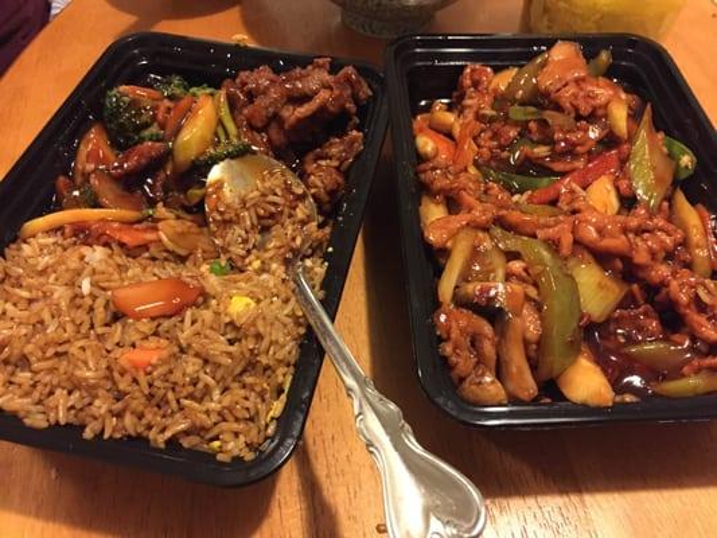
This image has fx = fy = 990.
**Question:** the depth at the chicken piece @ 464,340? Round it. Tell me briefly.
**Answer:** It's about 43 cm away.

**Question:** Is the width of the chicken piece @ 464,340 above 3.6 cm?
**Answer:** no

